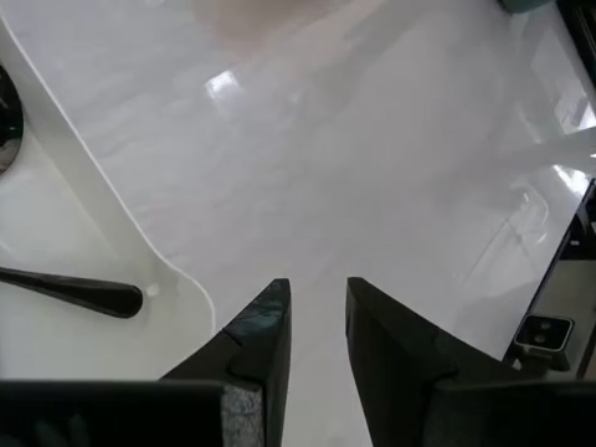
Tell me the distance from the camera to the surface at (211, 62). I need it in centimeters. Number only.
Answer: 26.3
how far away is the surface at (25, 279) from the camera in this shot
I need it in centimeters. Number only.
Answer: 18.3
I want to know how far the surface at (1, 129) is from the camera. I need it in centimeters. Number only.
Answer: 18.0
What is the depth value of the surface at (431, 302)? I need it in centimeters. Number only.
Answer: 35.3
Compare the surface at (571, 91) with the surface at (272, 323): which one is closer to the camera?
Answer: surface at (272, 323)
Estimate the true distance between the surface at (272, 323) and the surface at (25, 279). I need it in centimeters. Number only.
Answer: 16.5
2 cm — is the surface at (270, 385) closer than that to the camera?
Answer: No
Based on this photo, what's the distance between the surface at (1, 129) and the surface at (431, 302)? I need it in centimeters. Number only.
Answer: 32.7
